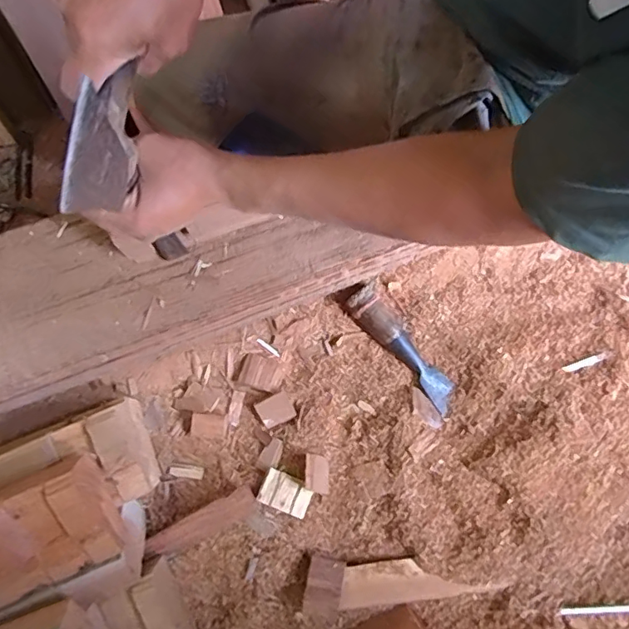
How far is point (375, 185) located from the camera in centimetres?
38.5

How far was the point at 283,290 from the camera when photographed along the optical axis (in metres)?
0.637

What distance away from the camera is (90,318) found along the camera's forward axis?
2.043 ft

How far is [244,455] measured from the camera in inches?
27.21

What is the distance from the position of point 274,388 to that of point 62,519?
29.1 cm

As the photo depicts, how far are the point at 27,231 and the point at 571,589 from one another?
31.01 inches

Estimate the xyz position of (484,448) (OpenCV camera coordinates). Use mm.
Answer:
(220, 173, 684)

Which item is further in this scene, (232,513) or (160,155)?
(232,513)

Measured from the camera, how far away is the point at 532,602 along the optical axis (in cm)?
62.7

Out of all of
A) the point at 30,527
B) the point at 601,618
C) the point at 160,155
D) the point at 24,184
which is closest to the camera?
the point at 160,155

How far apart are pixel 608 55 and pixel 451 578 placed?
0.595m

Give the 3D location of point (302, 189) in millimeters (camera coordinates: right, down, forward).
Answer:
(-9, -98, 415)

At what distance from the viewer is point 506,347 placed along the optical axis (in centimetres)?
72.2

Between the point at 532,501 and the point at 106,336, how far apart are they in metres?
0.559

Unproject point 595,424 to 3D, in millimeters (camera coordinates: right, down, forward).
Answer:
(360, 141, 677)

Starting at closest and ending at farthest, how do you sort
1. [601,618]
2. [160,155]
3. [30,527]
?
[160,155], [30,527], [601,618]

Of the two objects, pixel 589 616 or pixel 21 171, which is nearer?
pixel 589 616

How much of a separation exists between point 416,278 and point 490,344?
0.138 metres

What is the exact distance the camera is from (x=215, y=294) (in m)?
0.632

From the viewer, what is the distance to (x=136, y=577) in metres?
0.584

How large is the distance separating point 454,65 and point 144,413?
54.9cm

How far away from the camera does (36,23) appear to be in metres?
1.121

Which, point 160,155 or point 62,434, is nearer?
point 160,155
